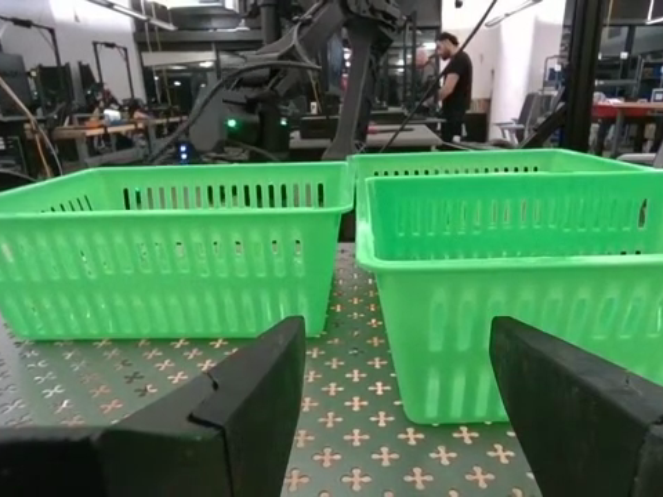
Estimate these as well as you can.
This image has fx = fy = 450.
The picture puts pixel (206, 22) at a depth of five hundred forty-eight centimetres.
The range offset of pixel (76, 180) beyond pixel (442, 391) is twelve centimetres.
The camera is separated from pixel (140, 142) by five hundred seventy-two centimetres.
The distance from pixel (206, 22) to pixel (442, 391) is six hundred twenty-one centimetres.
